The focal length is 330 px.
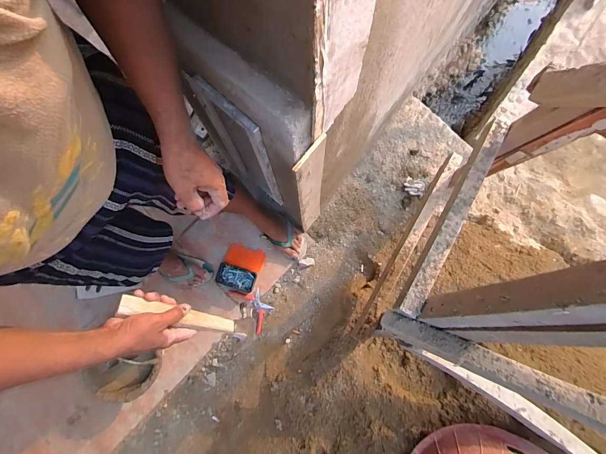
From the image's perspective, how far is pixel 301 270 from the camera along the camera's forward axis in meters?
1.27

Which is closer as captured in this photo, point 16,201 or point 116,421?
point 16,201

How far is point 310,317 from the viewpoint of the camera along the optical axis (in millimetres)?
1232

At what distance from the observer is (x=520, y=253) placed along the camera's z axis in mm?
1171

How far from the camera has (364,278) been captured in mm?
1259

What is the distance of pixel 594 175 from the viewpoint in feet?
5.06

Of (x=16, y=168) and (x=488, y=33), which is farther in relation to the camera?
(x=488, y=33)

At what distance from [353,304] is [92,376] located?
90.7 centimetres

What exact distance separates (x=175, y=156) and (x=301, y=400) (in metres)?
0.95

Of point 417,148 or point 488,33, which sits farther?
point 488,33

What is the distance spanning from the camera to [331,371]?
43.34 inches

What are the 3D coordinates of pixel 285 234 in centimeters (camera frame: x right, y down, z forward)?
(-6.5, 2.7, 123.7)

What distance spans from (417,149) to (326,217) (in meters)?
0.49

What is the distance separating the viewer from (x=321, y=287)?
4.073 feet

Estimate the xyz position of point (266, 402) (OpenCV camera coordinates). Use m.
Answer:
(-0.128, 0.620, 1.161)

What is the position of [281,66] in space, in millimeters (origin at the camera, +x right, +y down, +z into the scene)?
(-31, -235, 478)

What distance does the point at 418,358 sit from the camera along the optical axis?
106.1 cm

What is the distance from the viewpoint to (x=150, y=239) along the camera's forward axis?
0.78 m

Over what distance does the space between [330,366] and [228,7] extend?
1.04m

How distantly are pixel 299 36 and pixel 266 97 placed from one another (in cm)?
15.2

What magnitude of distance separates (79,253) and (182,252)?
69.7 centimetres

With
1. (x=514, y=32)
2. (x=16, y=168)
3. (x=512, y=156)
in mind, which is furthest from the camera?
(x=514, y=32)

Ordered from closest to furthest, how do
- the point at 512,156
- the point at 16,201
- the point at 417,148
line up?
the point at 16,201 < the point at 512,156 < the point at 417,148
